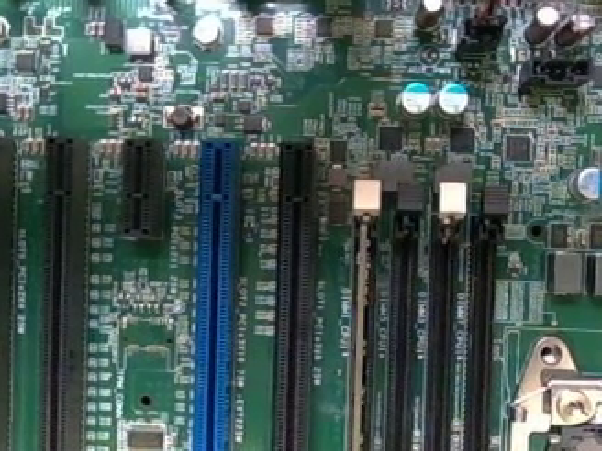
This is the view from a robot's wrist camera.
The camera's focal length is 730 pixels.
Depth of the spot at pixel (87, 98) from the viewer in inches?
7.8 in
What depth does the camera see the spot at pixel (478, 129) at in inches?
7.6 in
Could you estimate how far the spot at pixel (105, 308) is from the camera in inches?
7.8 in
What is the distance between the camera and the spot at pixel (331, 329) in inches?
7.6 in
